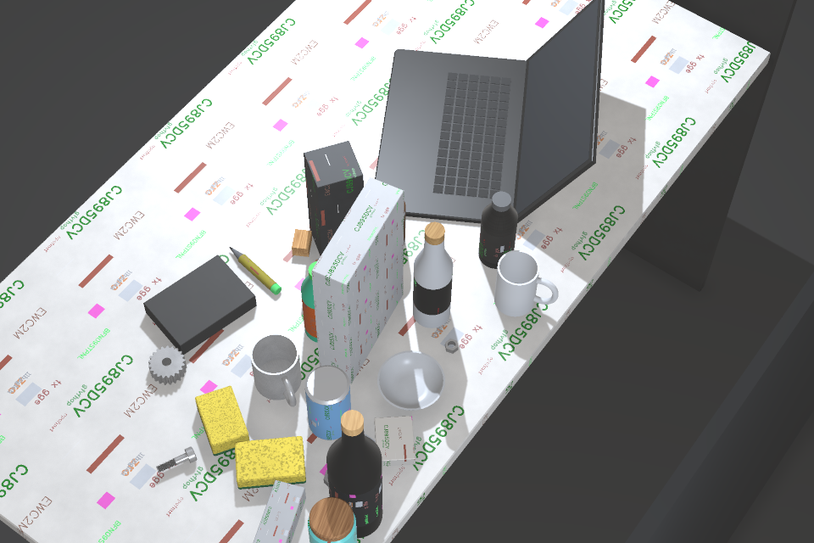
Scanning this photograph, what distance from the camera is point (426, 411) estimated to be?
7.574 feet

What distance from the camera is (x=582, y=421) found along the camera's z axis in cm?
319.9

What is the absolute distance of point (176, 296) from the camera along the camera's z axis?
2381 millimetres

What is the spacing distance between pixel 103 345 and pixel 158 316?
99 mm

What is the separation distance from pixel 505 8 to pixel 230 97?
0.537 metres

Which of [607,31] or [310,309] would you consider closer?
[310,309]

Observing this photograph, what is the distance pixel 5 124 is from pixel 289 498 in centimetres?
177.8

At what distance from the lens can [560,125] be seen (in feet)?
8.077

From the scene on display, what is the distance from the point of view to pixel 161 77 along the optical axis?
3.704 m

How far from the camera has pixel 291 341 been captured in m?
2.286

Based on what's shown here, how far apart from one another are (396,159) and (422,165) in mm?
47

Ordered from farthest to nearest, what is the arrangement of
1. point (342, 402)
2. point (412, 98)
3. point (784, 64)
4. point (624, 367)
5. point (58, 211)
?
point (784, 64)
point (58, 211)
point (624, 367)
point (412, 98)
point (342, 402)

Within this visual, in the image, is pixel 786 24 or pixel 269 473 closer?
pixel 269 473

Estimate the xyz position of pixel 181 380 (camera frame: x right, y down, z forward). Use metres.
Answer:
(-0.351, 0.169, 2.335)

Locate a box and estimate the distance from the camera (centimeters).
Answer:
(359,277), 214.2 centimeters

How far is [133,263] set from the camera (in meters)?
2.452

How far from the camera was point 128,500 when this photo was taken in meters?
2.225

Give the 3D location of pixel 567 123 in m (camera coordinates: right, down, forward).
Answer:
(0.261, -0.240, 2.443)
